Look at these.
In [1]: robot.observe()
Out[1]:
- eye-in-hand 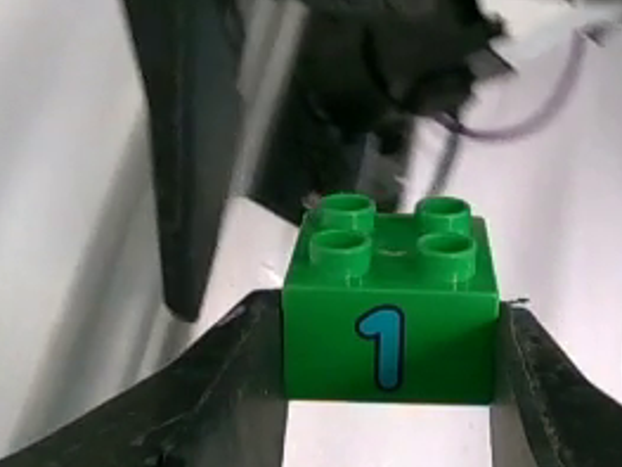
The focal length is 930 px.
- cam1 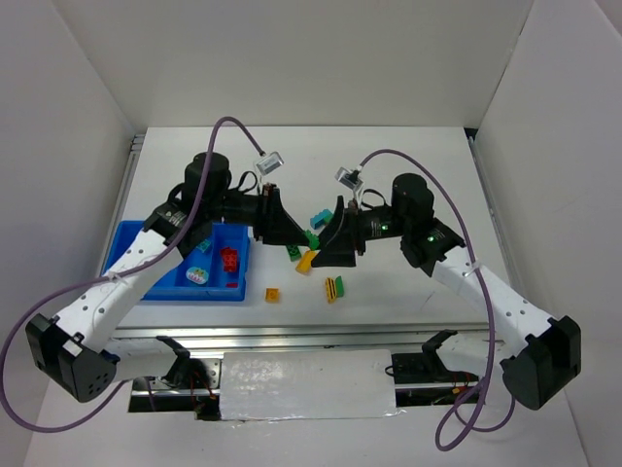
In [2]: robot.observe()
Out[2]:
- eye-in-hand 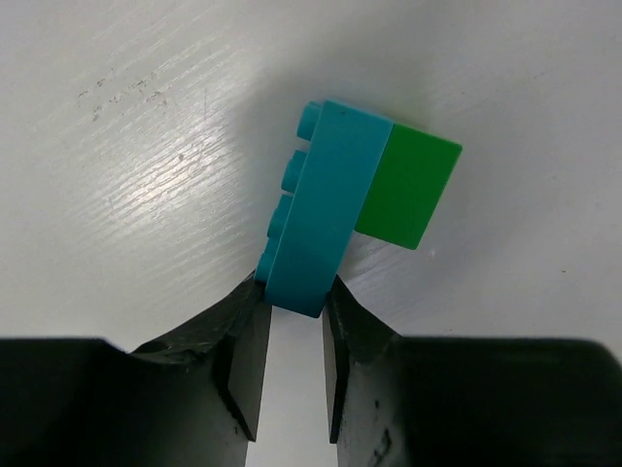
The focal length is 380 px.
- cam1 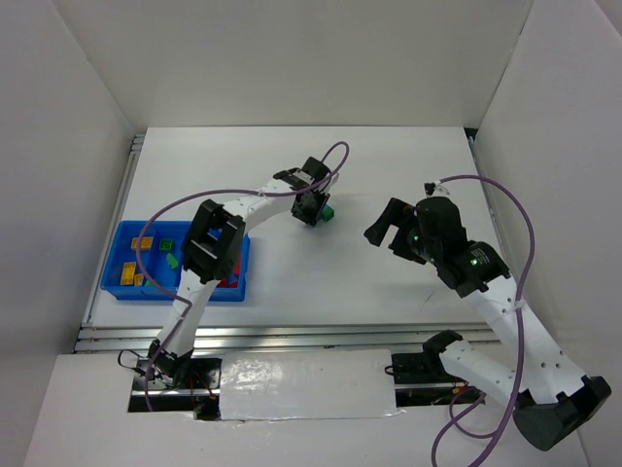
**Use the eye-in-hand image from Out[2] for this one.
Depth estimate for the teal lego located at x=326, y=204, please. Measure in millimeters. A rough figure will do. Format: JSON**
{"result_mm": 108}

